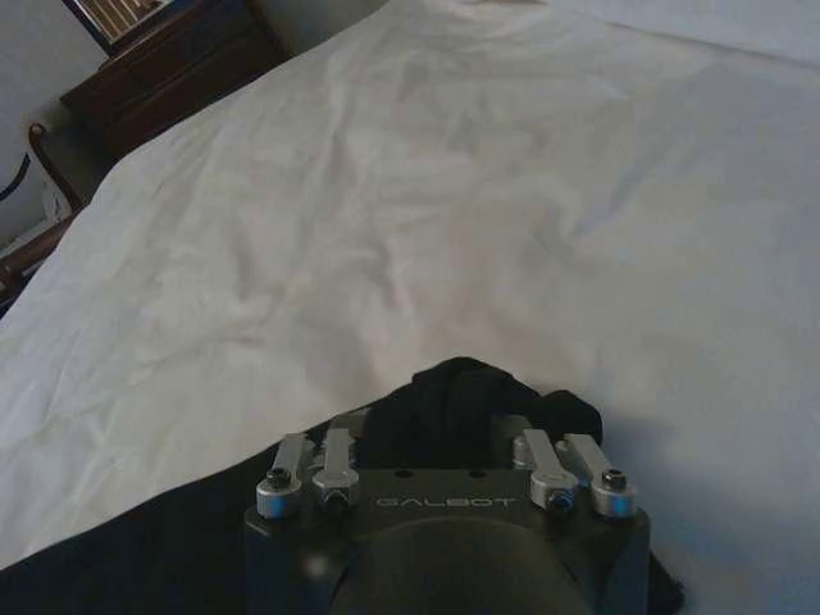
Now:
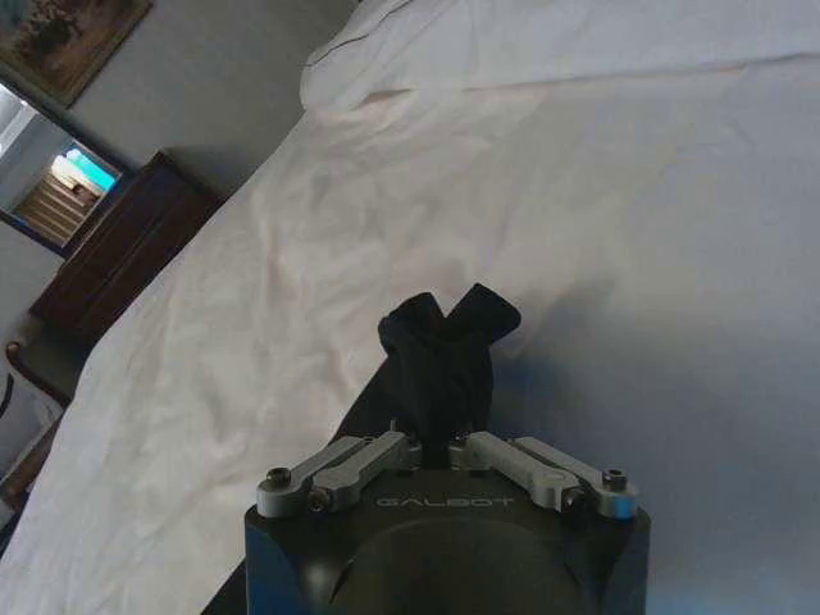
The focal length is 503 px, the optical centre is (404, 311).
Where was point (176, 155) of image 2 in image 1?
out of view
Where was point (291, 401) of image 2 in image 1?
[328, 287]
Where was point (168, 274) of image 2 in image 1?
[217, 111]
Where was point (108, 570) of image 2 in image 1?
[100, 381]
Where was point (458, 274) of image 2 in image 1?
[554, 223]
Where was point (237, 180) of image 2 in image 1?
[307, 36]
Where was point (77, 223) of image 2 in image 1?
[130, 24]
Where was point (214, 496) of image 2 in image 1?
[226, 351]
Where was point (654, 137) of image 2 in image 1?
out of view
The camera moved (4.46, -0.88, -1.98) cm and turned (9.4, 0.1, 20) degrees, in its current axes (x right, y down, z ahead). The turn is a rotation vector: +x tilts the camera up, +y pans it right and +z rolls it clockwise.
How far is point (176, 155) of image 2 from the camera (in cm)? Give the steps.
Match in image 1: out of view, so can't triangulate
Depth ~ 312.1 cm
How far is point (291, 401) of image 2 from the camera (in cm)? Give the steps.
Match in image 1: (328, 287)
Lens distortion: small
Corrected for the turn = (328, 287) rotated by (-9.4, -0.1, -20) degrees = (337, 396)
Disparity in x = 337 - 291 = 46 px
Pixels from centre = 337 - 404 = -67 px
Depth = (focal length * move right - pixels from centre * move ahead) / disparity = (503 * 4.46 - (-67) * (-1.98)) / 46 = (2243.38 - 132.66) / 46 = 2110.72 / 46 = 45.9 cm
